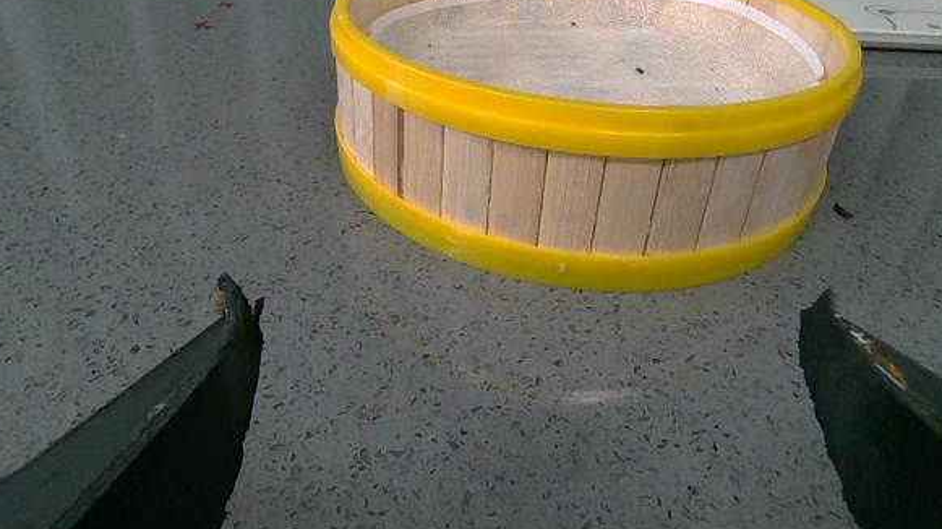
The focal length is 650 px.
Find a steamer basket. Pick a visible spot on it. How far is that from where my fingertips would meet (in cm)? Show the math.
Where the fingertips would meet: pixel (523, 329), depth ≈ 10.2 cm
Steamer basket: pixel (548, 190), depth ≈ 20.6 cm
Ahead = object depth - fingertip depth = 20.6 - 10.2 = 10.4 cm
Right of the fingertips ≈ 1.7 cm
Down from the fingertips ≈ -2.2 cm
Straight-line distance = sqrt(ahead^2 + right^2 + down^2) = sqrt(10.4^2 + 1.7^2 + (-2.2)^2) = 10.8 cm
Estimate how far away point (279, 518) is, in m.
0.151
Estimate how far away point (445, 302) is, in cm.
21.6
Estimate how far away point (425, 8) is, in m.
0.346
